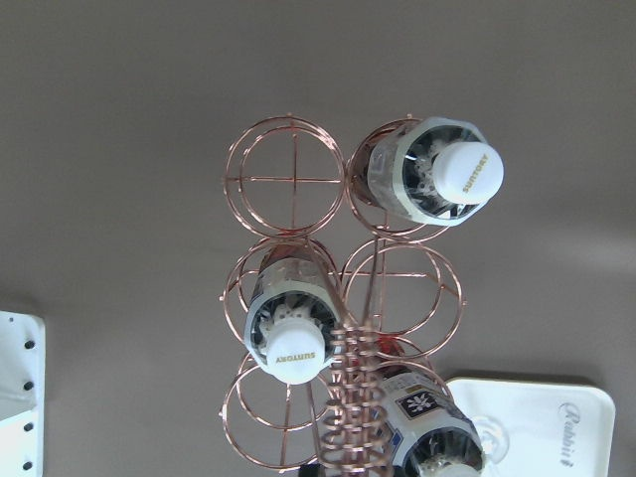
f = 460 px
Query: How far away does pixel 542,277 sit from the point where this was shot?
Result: 23.0 inches.
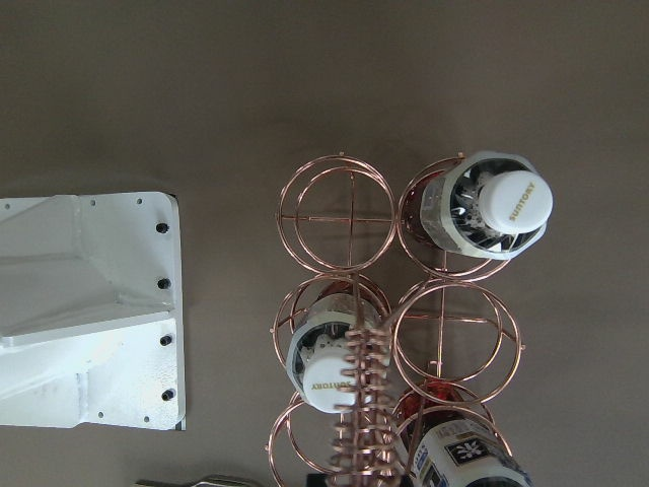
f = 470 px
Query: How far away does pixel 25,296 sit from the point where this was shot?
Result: 16.4 inches.
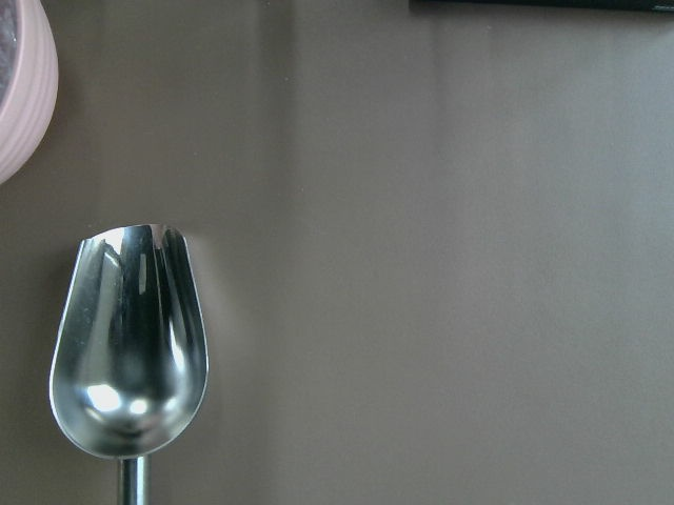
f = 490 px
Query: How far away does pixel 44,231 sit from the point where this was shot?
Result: 13.3 inches.
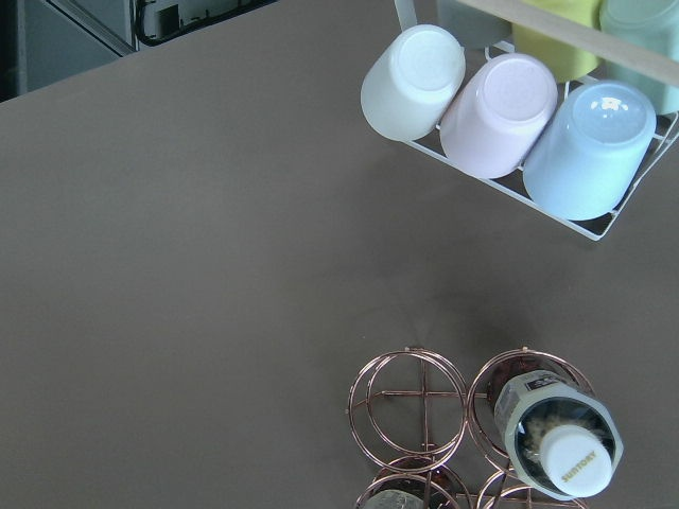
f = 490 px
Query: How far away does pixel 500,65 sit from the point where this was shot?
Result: 12.0 inches.
